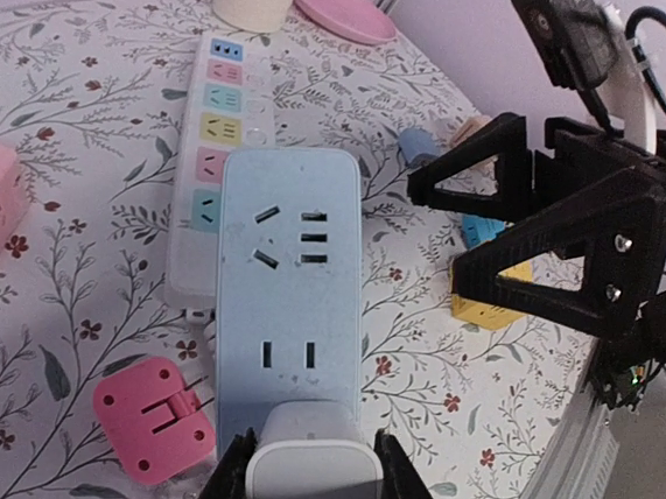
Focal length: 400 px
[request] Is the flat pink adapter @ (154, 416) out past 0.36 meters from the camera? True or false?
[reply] False
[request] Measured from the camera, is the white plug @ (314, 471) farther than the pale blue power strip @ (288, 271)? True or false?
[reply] False
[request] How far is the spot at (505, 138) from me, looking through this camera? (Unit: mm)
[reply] About 203 millimeters
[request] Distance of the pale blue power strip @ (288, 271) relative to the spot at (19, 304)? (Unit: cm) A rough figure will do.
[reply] About 19 centimeters
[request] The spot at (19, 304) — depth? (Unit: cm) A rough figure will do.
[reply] About 19 centimeters
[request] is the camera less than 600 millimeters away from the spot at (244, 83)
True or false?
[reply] True
